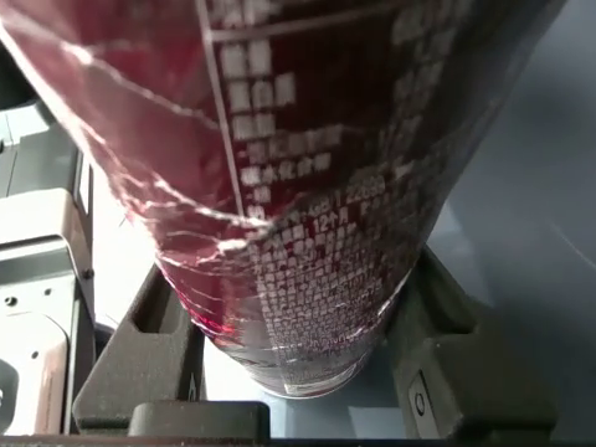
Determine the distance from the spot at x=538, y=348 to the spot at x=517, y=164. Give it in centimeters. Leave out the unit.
10.1
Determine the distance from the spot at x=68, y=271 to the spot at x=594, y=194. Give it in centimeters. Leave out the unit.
38.0
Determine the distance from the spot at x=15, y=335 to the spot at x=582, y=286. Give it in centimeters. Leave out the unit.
38.1
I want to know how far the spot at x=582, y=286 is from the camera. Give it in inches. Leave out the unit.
7.9
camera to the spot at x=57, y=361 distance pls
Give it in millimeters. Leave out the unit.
299
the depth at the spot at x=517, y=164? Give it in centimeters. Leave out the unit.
23.5
